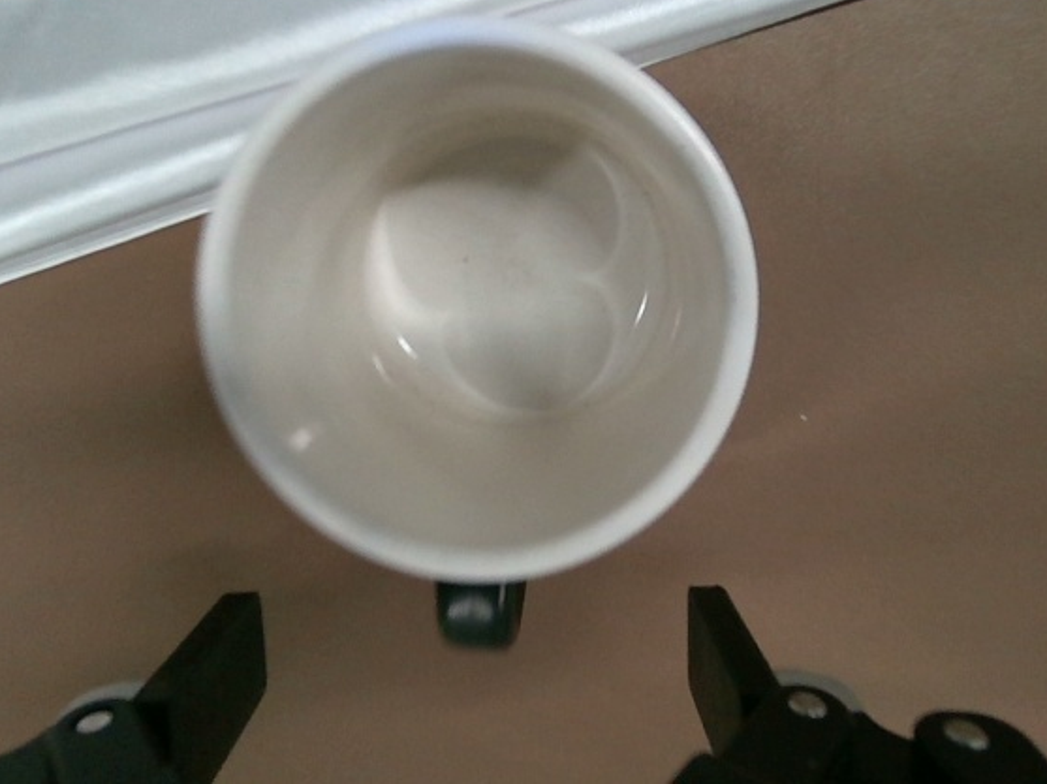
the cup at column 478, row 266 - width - 5 inches
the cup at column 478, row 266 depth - 8 inches
